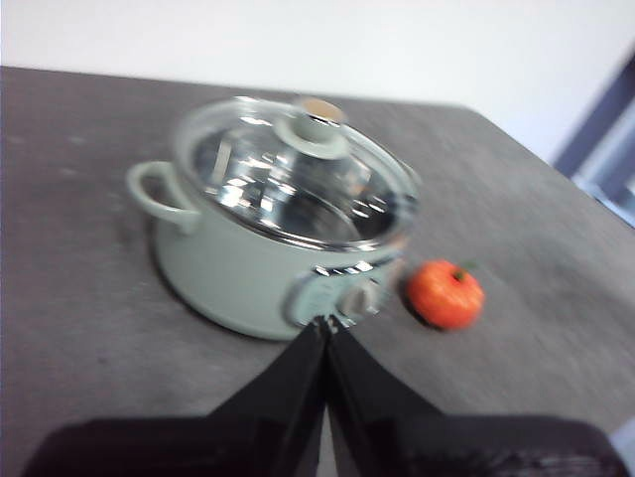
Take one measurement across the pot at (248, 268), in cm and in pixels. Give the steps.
True size ≈ 23.8 cm
Edges: (173, 134), (381, 302)
Apparent size = √((381 - 173)² + (302 - 134)²) = 267 px
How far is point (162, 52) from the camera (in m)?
0.779
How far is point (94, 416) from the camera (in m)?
0.340
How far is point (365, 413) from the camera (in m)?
0.079
